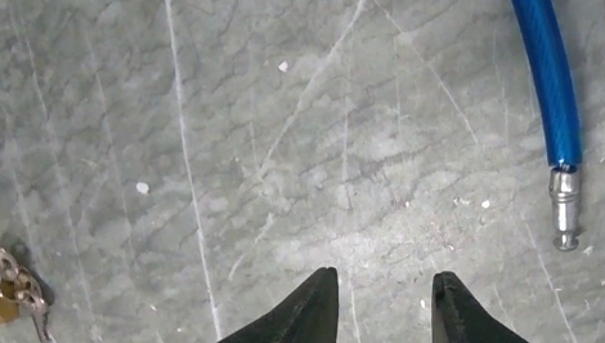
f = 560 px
<question>What's the z-distance of the point at [250, 326] from the camera in metres?</question>
<answer>Roughly 0.105 m.</answer>
<question>How far is the point at [206, 143] from me, looking through this camera in metres?</question>
<answer>Roughly 0.256 m.</answer>
<question>The point at [270, 108] is how far from the point at [130, 108] in metres?</question>
<answer>Roughly 0.069 m.</answer>
<question>In this picture, how far from the camera is the point at [409, 313] in metres?</question>
<answer>Roughly 0.243 m.</answer>
<question>How far off is the point at [270, 108] from whoever took this picture in metres?</question>
<answer>Roughly 0.237 m.</answer>
